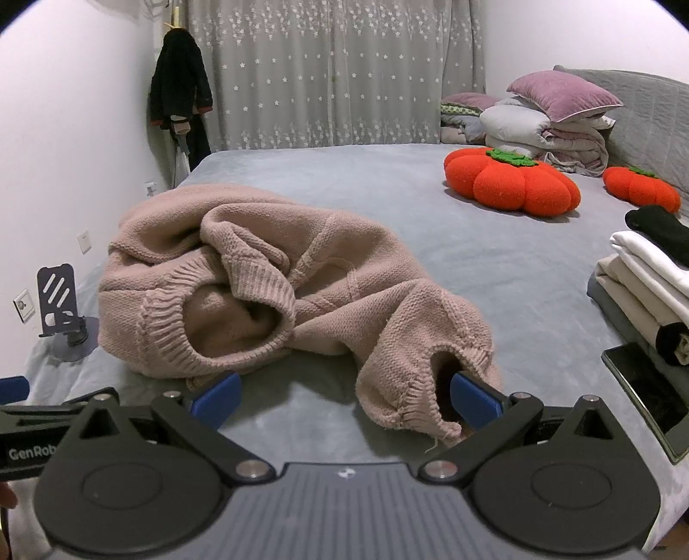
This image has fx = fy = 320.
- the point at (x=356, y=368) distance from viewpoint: 0.30 m
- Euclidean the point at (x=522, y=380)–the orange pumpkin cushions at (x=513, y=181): 0.53 m
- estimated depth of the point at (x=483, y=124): 1.50 m
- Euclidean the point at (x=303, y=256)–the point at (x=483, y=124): 1.74 m
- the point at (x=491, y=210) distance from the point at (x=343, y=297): 0.51 m
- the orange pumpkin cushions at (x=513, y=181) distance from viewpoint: 0.62 m
